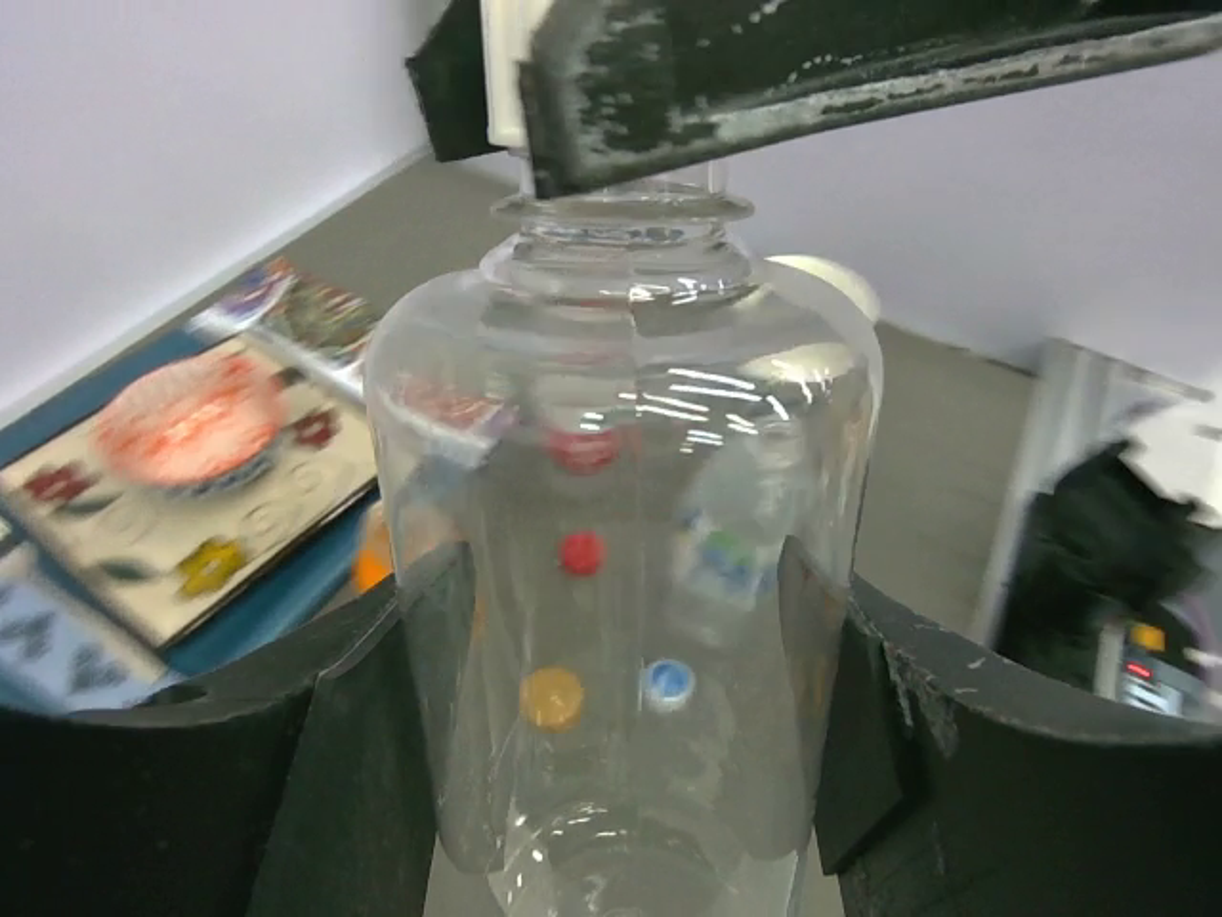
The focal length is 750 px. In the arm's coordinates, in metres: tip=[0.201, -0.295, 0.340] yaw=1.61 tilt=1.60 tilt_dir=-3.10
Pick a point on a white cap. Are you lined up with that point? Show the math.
White cap: pixel (503, 33)
Going straight down, the gripper lands at: (625, 555)
Gap right in the image ≈ -0.016 m
Gap up in the image ≈ -0.005 m (as if seen from straight overhead; perspective puts the point's pixel above the landing spot)
Image right, in the arm's axes = (cos(yaw), sin(yaw)) = (cos(1.61), sin(1.61)) = (-0.039, 0.999)
Image up, in the arm's axes = (-sin(yaw), cos(yaw)) = (-0.999, -0.039)
Move = gap right · image right + gap up · image up = -0.016 · (-0.039, 0.999) + (-0.005) · (-0.999, -0.039) = (0.006, -0.016) m
Target = tip + move = (0.201, -0.295) + (0.006, -0.016) = (0.207, -0.311) m
Distance to move = √(0.006² + (-0.016)²) = 0.017 m
Lined up (within 0.02 m)? 0.017 < 0.02, so yes
